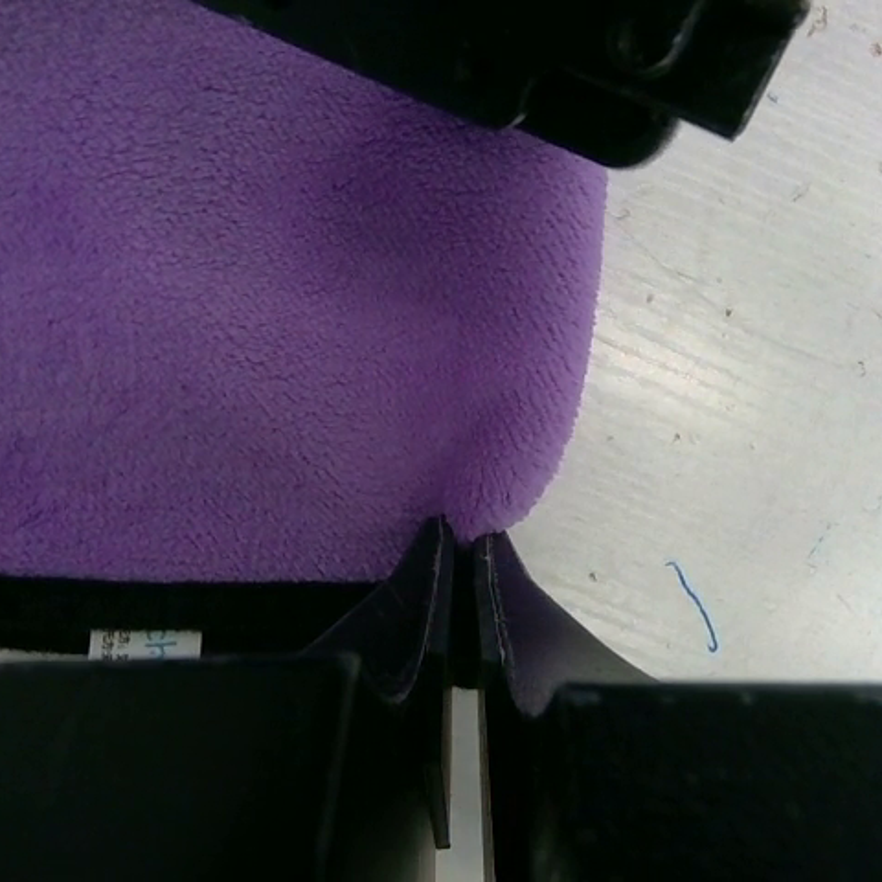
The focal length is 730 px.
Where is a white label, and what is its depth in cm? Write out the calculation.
Position in the image: (109, 644)
Opposite edges: (90, 644), (201, 644)
Size in pixels = 201 - 90 = 111 px
Physical size: about 2.3 cm
Distance = focal length * physical size / size in pixels = 730 * 2.3 / 111 = 15.1 cm
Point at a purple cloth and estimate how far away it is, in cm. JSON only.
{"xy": [256, 311], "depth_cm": 14.9}
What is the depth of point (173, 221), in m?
0.14
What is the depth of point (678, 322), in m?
0.16
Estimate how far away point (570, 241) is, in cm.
15.0
